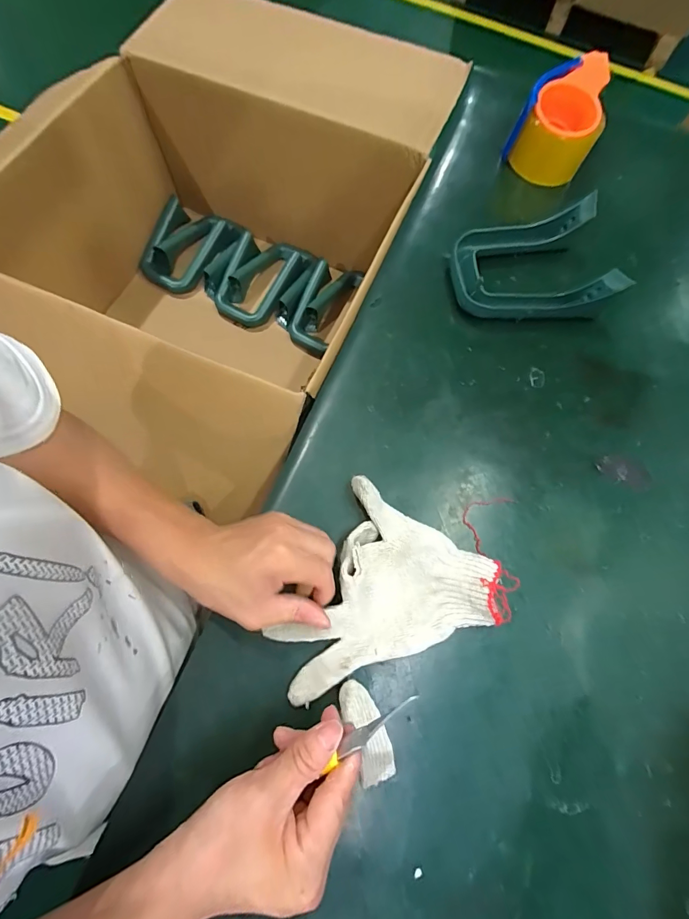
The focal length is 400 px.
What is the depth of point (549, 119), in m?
0.468
